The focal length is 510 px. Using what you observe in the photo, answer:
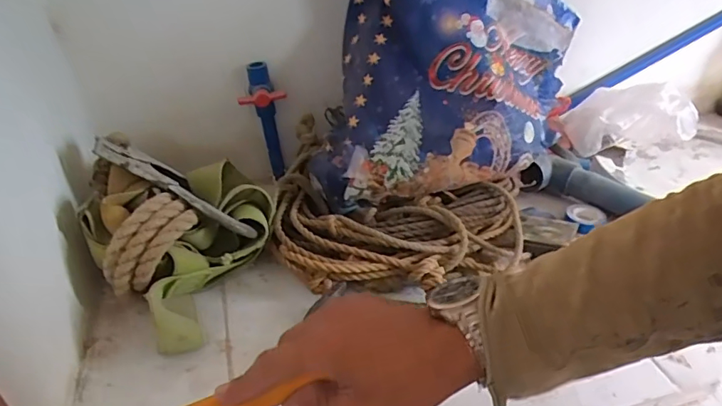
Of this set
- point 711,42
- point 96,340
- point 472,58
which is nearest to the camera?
point 96,340

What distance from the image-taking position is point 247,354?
51.8cm

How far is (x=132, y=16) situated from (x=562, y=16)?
0.572 metres

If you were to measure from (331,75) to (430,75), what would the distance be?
202 mm

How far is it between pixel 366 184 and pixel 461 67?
18.1 centimetres

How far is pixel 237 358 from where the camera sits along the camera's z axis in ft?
1.692

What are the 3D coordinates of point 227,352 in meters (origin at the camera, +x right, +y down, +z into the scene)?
(-0.137, 0.154, 0.521)

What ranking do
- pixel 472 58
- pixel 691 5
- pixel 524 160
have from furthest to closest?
pixel 691 5 > pixel 524 160 > pixel 472 58

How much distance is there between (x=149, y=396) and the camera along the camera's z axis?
481mm

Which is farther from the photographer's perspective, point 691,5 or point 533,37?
point 691,5

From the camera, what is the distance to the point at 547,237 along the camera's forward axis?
62.4 cm

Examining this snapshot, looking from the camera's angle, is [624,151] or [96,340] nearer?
[96,340]

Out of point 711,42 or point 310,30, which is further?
point 711,42

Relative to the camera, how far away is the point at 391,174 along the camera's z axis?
0.615 m

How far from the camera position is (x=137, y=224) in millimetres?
518

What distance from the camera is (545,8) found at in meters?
0.647

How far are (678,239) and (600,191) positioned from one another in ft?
1.426

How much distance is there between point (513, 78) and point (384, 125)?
7.29 inches

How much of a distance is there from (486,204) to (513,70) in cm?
17.4

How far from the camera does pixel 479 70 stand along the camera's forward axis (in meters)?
0.605

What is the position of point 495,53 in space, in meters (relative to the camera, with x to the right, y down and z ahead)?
(0.163, -0.181, 0.614)

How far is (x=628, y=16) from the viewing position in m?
1.004

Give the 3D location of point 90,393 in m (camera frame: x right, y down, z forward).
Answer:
(-0.257, 0.181, 0.481)
